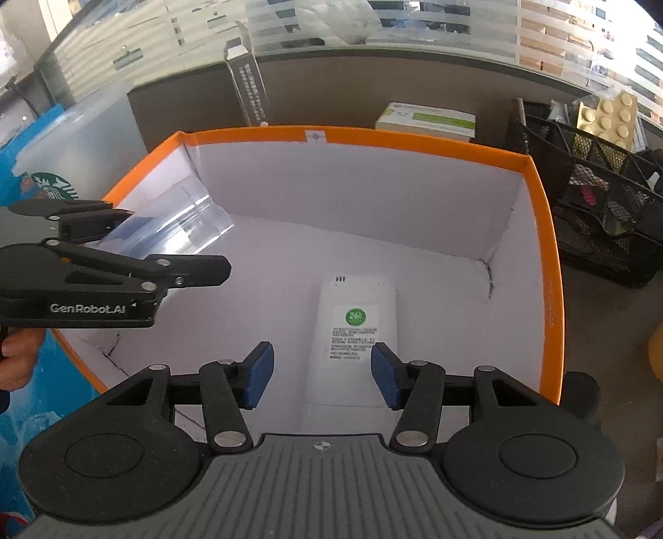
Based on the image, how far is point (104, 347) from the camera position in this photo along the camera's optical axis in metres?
0.22

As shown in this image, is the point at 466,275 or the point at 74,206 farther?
the point at 466,275

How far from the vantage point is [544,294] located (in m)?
0.11

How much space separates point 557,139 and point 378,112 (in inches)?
7.71

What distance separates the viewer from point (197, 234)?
17.6 cm

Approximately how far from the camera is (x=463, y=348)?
18.7 centimetres

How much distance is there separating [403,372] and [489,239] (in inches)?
6.15

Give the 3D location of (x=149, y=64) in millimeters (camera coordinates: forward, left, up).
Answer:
(365, 281, 348)

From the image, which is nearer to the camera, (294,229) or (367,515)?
(367,515)

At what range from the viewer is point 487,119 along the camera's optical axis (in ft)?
0.82

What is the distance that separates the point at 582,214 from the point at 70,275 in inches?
13.23

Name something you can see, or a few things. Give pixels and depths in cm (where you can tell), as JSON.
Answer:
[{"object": "black mesh basket", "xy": [601, 199]}, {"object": "green round sticker", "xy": [356, 317], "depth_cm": 19.6}, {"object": "cups", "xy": [182, 224], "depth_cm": 17.3}]

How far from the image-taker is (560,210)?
194mm

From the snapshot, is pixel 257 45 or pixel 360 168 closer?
pixel 360 168

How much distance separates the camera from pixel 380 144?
0.602ft

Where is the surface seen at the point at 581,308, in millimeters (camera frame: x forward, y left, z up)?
(188, -218, -27)

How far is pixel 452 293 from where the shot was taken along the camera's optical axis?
21.5 centimetres

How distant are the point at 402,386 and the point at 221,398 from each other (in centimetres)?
5.4
